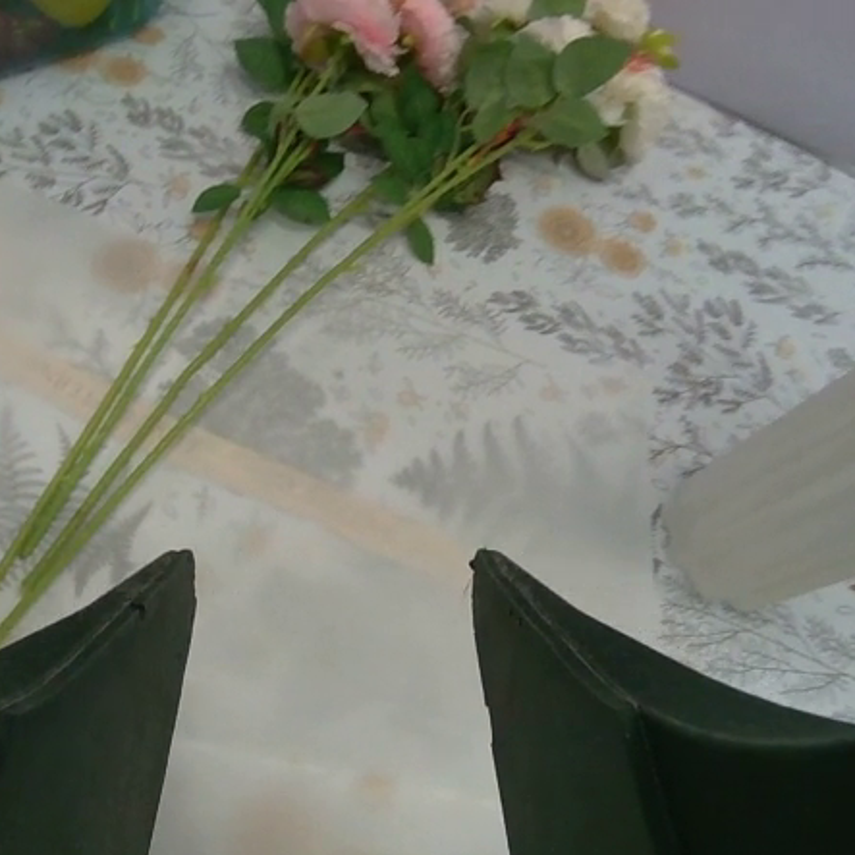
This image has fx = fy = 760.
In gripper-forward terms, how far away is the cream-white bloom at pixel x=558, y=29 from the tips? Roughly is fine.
Around 42 centimetres to go.
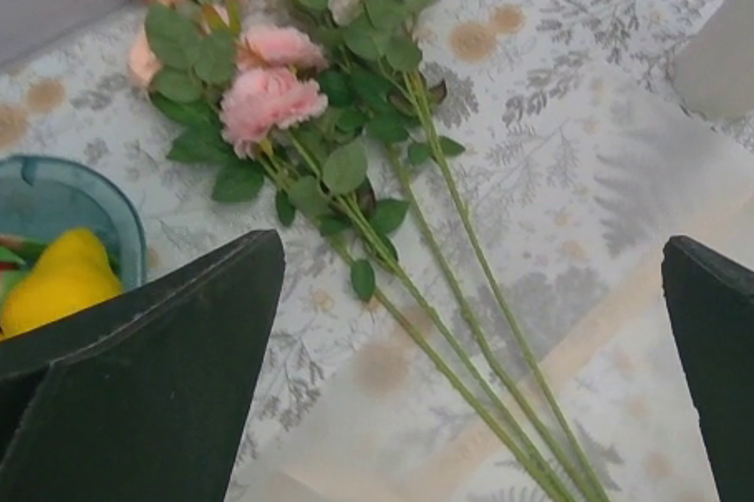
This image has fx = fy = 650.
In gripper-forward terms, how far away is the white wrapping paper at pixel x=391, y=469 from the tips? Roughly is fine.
Around 5 centimetres to go.
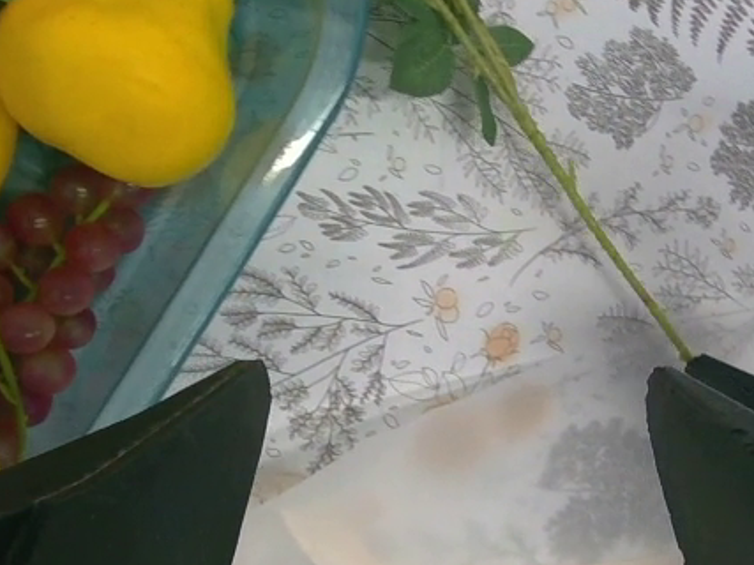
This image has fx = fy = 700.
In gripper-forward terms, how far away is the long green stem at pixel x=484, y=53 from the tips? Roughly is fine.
Around 20 centimetres to go.
